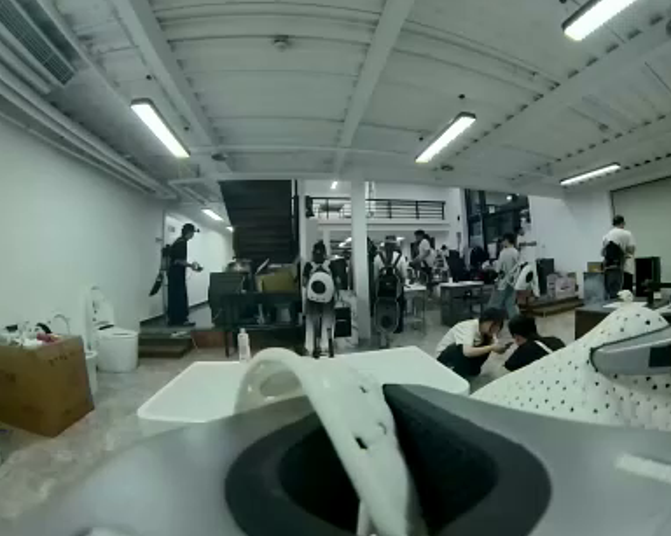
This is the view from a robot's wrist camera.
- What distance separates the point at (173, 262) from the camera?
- about 4.376 m
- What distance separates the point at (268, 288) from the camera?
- about 4.160 m
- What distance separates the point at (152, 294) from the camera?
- about 4.546 m
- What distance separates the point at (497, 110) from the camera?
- about 2.574 m
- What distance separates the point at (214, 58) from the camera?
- about 1.904 m
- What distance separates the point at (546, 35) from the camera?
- about 1.292 m
